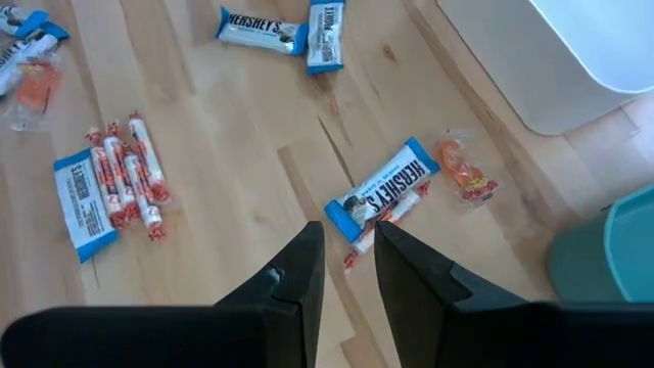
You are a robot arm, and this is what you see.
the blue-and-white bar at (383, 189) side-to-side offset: 33 mm to the right
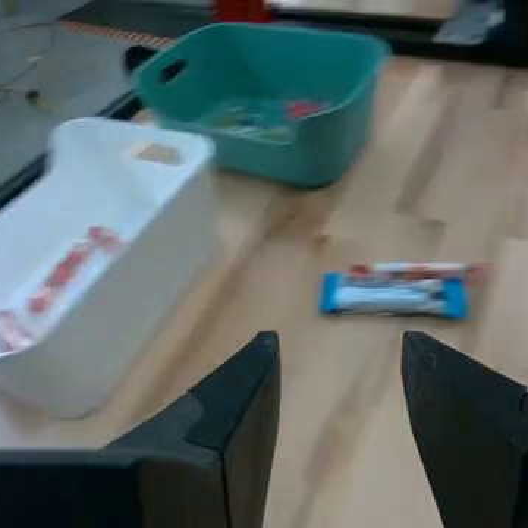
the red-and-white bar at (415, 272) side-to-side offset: 69 mm to the right
